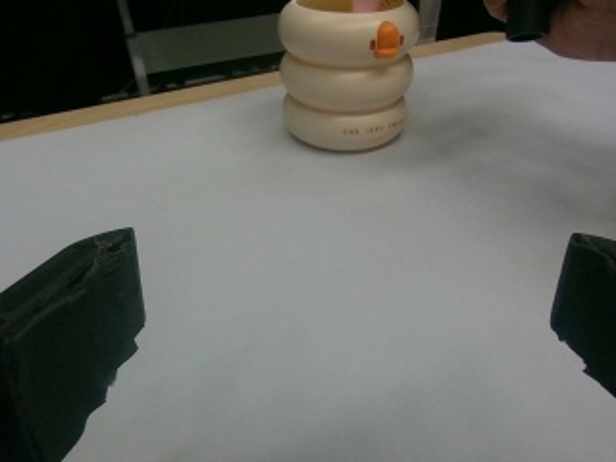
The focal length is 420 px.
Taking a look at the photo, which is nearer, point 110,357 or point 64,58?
point 110,357

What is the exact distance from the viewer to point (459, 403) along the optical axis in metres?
0.17

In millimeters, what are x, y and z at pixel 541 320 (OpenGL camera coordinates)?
(112, -43, -200)

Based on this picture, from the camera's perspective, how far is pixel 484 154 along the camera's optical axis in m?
0.32

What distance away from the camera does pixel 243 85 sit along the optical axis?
484 mm

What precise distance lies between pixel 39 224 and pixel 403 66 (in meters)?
0.27

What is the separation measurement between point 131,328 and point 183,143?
28.5 cm

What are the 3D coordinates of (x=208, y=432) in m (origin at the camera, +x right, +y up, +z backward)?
(-0.038, -0.077, -0.160)

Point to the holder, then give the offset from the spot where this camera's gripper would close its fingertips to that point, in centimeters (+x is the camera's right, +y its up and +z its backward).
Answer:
(345, 77), offset (1.6, 11.3, -17.5)

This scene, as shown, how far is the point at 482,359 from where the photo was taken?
0.601ft

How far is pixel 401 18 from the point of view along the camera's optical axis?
0.907ft

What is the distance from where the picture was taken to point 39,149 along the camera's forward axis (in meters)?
0.34

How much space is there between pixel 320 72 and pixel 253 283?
0.16 m

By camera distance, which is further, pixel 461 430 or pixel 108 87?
pixel 108 87

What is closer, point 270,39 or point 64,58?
point 64,58

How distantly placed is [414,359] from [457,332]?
0.03 m

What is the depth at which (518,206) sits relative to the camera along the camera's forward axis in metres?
0.27

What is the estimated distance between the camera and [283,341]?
0.19 m
